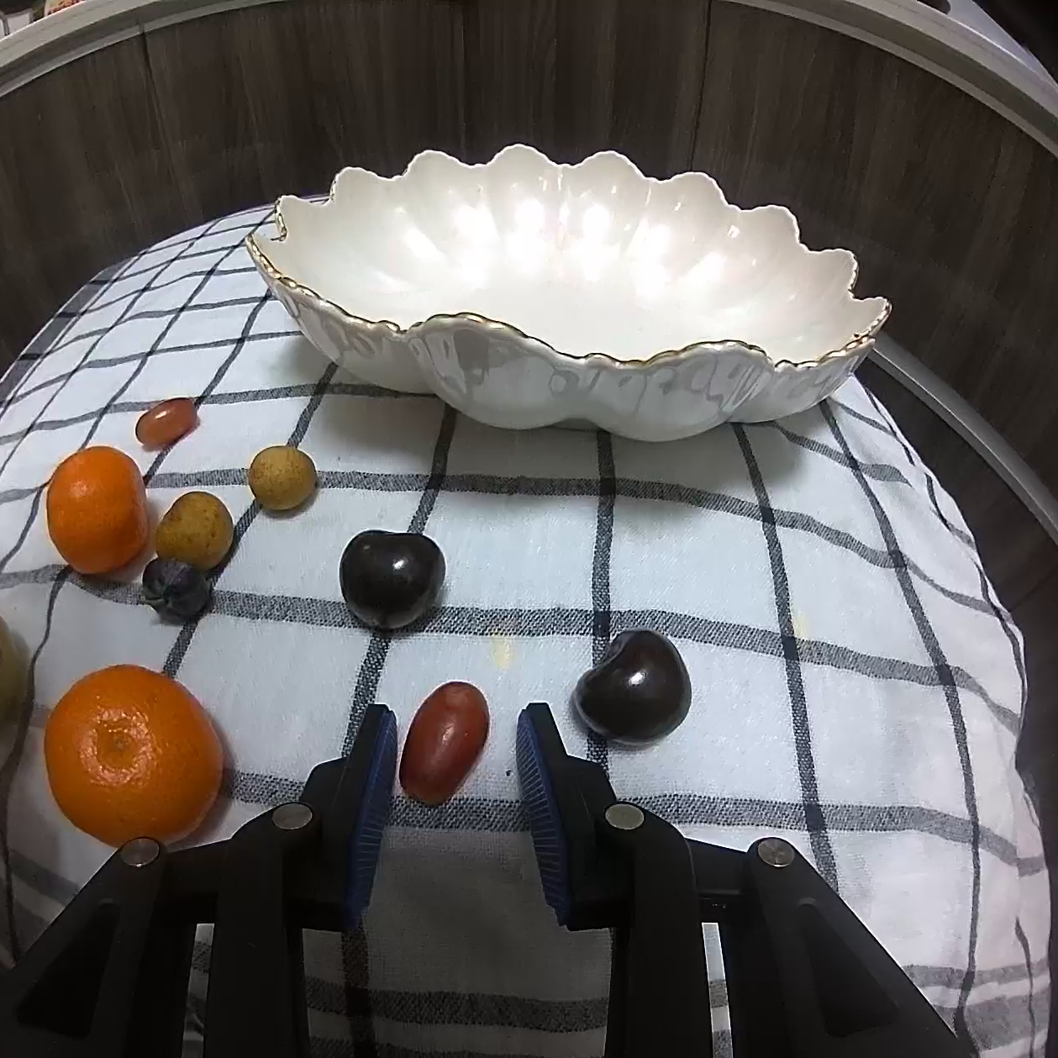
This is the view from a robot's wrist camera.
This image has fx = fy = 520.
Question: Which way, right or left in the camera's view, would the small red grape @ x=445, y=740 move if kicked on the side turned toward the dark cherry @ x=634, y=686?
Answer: Left

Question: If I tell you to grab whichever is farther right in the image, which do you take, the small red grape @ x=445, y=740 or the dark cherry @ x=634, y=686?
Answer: The dark cherry

